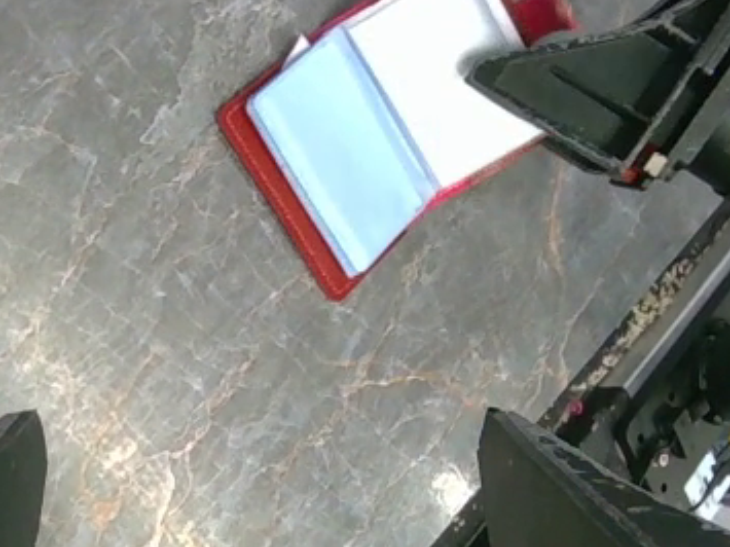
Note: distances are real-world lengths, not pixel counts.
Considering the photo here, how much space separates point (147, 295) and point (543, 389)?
249 millimetres

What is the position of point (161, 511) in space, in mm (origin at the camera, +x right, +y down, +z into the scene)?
(-85, 99, 359)

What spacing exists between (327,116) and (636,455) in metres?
0.293

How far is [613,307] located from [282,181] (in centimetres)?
25.0

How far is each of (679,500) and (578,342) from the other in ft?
0.447

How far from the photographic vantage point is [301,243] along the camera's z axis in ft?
1.330

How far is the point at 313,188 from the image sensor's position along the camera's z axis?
1.304ft

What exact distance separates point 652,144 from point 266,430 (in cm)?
21.1

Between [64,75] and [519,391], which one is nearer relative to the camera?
[64,75]

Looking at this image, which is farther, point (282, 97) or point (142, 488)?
point (282, 97)

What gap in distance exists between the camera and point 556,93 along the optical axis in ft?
1.349

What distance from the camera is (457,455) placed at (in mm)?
467

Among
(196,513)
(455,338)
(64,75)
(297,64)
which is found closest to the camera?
(64,75)

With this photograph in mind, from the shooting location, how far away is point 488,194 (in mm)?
489

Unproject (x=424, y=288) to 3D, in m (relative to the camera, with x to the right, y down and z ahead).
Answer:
(0.029, 0.008, 0.457)

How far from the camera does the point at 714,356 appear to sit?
0.583 metres

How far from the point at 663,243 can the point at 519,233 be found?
135 mm

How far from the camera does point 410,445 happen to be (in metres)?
0.447

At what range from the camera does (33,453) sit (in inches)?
5.29

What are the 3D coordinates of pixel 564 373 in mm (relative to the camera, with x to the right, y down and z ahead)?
(113, 58, 524)

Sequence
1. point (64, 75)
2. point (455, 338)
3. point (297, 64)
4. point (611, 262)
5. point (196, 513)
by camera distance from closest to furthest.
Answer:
point (64, 75), point (196, 513), point (297, 64), point (455, 338), point (611, 262)

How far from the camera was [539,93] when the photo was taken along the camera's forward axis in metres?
0.412

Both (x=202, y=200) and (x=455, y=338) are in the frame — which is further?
(x=455, y=338)
